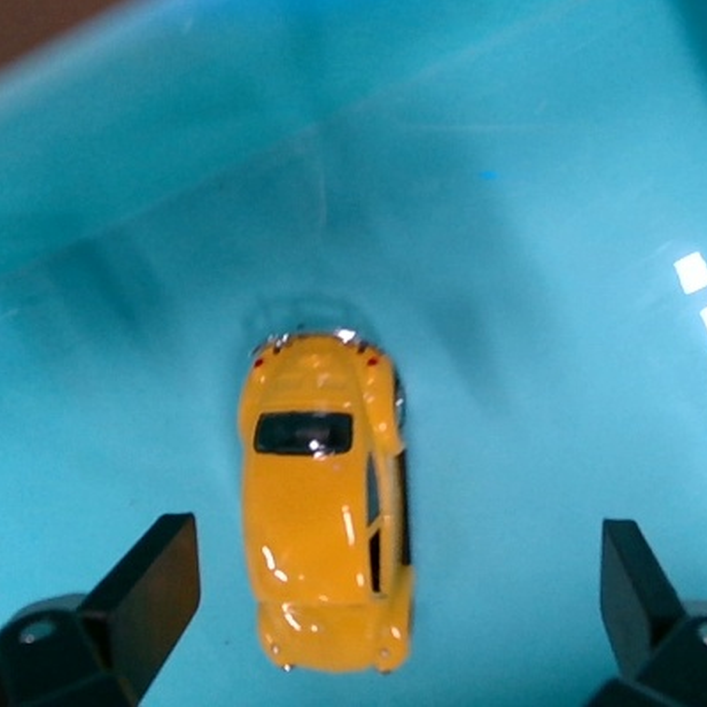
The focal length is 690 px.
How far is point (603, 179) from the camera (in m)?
0.20
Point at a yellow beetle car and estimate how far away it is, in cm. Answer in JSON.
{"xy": [323, 504], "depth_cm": 18.2}
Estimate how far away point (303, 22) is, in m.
0.13
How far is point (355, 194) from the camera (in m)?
0.20
